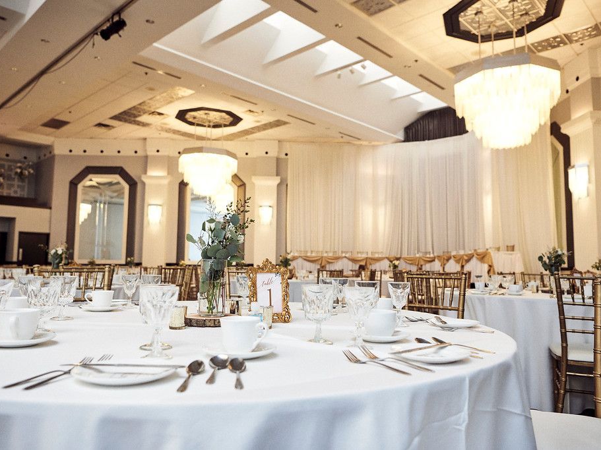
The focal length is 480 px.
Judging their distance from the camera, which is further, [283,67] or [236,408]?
[283,67]

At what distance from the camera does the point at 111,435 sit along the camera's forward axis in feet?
2.61

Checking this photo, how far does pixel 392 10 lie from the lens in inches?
234

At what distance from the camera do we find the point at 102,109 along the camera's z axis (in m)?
10.1

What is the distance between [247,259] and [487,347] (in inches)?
440

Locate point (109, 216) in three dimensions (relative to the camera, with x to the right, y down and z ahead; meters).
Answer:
(-4.93, -0.22, 12.44)

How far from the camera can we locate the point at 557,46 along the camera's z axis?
6919 mm

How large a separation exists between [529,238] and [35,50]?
8595mm

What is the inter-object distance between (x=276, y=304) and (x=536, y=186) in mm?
8014

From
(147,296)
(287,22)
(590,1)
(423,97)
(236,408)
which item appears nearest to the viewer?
(236,408)

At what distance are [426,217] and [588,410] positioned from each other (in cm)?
901

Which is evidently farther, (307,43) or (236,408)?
(307,43)

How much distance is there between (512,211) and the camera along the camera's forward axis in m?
9.07

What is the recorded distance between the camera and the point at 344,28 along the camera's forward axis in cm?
637

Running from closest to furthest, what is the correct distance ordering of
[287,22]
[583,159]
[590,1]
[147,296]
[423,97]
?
[147,296], [590,1], [583,159], [287,22], [423,97]

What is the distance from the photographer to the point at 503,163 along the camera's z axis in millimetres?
9425

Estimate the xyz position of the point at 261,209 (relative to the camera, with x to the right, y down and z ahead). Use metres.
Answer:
(-0.99, -0.39, 12.23)

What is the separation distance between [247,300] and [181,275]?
10.9ft

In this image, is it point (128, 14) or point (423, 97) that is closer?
point (128, 14)

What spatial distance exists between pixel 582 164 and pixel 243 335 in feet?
24.4

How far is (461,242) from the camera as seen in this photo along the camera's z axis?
11.2 metres

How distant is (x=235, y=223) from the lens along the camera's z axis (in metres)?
1.80

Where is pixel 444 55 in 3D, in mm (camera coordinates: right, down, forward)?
(2164, -2560, 7120)
